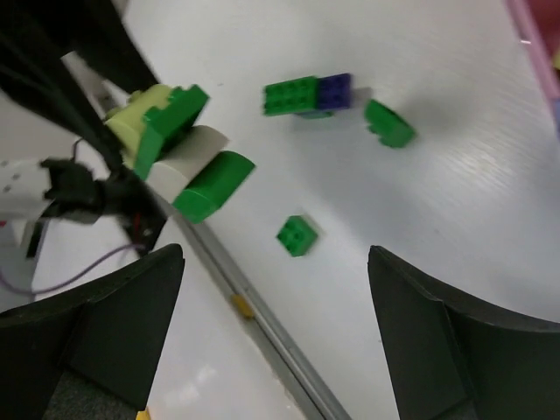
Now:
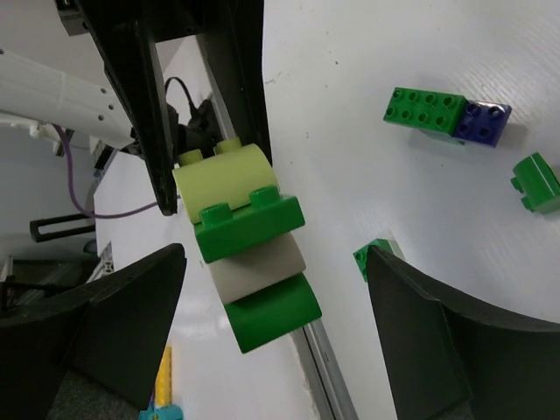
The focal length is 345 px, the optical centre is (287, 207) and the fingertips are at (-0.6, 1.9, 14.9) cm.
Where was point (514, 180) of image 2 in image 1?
[370, 128]
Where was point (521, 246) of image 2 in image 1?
[394, 177]
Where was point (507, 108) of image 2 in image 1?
[346, 74]
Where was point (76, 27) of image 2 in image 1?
out of view
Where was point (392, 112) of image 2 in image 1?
[267, 105]
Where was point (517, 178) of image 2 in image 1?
[372, 125]
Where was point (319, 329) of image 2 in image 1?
[271, 318]
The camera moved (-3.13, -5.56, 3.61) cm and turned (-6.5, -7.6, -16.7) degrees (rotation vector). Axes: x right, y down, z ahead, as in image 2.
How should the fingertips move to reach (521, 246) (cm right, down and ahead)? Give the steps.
Same point in image 1: (394, 177)
Lens distortion: small
Without the rotation = (394, 177) rotated by (6.5, 7.6, 16.7) degrees = (458, 176)
Disparity in y = 176 − 246 = -70 px
Pixels from centre = 176 − 207 = -31 px
Depth = (focal length × move down − pixels from centre × move ahead) / disparity = (345 × (-5.56) − (-31) × 3.61) / (-70) = (-1918.2 − (-111.91)) / (-70) = -1806.29 / (-70) = 25.8 cm
Right of the camera ≈ 17.7 cm
Down from the camera ≈ 3.0 cm
Offset = (right, down, depth) − fingertips = (17.7, 3.0, 25.8) − (-0.6, 1.9, 14.9) = (18.3, 1.1, 10.9) cm
Would closing now pinch that exact spot? no
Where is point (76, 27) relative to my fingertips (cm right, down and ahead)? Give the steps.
Same point in image 1: out of view, so can't triangulate
Estimated depth ≈ 14.4 cm
Right of the camera ≈ -9.0 cm
Down from the camera ≈ -7.6 cm
Offset = (right, down, depth) − fingertips = (-9.0, -7.6, 14.4) − (-0.6, 1.9, 14.9) = (-8.4, -9.5, -0.5) cm
Would closing now pinch that exact spot? no
